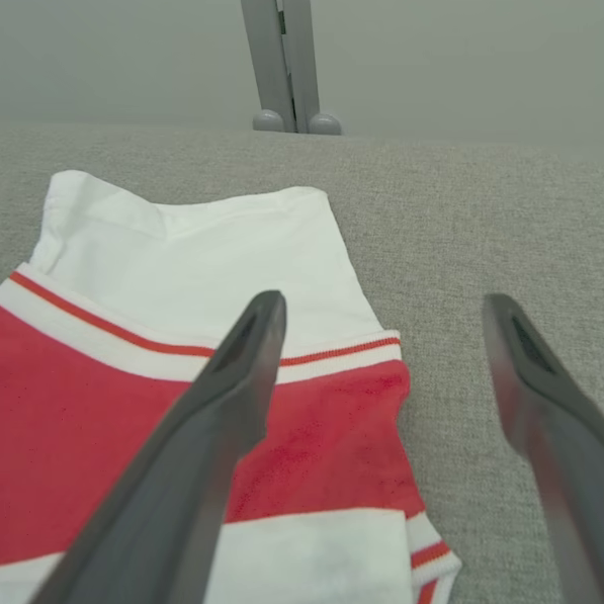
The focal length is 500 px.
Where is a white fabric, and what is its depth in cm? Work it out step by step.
Position in the image: (175, 263)
Opposite edges: (33, 252), (354, 274)
Size in the image = √((354 - 33)² + (274 - 252)²) = 322 px
Actual size ≈ 13.3 cm
Depth = focal length × actual size / size in the image = 500 × 13.3 / 322 = 20.7 cm
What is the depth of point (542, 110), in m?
0.580
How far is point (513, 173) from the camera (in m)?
0.296
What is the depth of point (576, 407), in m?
0.078
